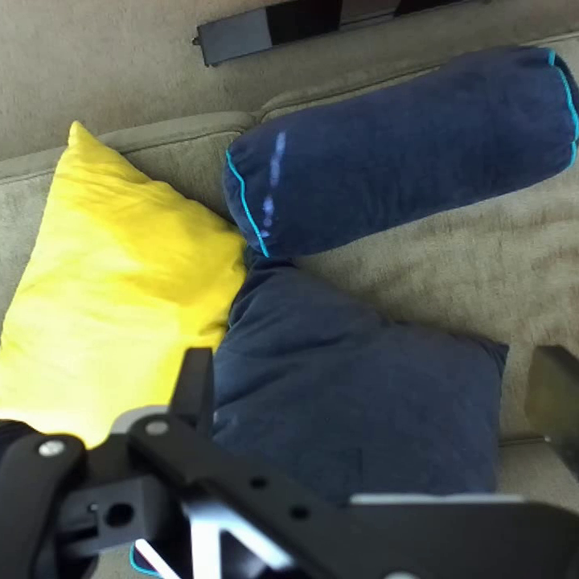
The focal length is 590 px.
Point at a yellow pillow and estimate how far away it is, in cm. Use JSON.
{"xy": [123, 298], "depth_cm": 73.5}
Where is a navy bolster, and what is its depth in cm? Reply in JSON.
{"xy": [404, 149], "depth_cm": 67.0}
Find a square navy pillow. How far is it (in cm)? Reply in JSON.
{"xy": [364, 386], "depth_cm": 67.8}
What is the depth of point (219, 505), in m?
0.088
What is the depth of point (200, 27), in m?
1.148
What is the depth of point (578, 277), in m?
0.828
